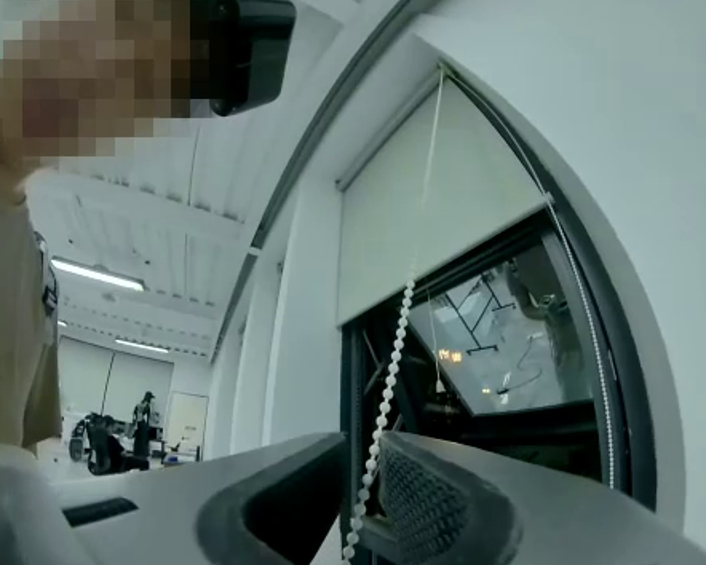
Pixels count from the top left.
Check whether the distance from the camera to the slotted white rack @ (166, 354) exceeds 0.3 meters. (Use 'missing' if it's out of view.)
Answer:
missing
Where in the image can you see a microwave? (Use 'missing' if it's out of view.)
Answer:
missing
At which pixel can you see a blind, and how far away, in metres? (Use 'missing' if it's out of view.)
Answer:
(436, 179), 0.69 meters
